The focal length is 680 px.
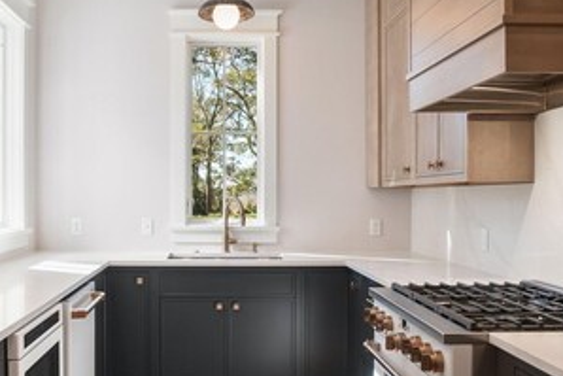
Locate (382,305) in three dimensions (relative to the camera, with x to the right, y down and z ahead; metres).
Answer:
(0.39, 0.47, 2.72)

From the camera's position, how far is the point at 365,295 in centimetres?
360

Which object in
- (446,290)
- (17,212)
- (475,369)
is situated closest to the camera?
(475,369)

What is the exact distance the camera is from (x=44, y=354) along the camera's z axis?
7.54 ft

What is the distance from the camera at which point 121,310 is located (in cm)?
377

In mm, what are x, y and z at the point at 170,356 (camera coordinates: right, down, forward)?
(-640, 970, 3809)

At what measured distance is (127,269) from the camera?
3.79m

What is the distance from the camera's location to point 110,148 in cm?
434

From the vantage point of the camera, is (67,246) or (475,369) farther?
(67,246)

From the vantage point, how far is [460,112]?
2.86m

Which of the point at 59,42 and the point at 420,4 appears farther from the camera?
the point at 59,42

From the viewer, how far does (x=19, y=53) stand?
4.02 meters

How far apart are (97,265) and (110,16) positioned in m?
1.75

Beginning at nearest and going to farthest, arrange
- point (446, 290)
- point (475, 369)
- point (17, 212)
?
point (475, 369)
point (446, 290)
point (17, 212)

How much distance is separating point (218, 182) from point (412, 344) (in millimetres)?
2497

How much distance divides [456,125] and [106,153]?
230 cm

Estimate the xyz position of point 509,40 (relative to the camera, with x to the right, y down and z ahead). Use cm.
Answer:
(63, -41, 199)

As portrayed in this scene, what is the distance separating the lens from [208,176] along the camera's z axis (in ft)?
14.8

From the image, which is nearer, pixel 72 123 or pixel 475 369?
pixel 475 369

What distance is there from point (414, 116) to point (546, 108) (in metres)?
1.01

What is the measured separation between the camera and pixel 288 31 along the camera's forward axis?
449cm

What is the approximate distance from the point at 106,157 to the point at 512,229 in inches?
98.4

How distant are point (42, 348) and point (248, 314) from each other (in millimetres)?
1749
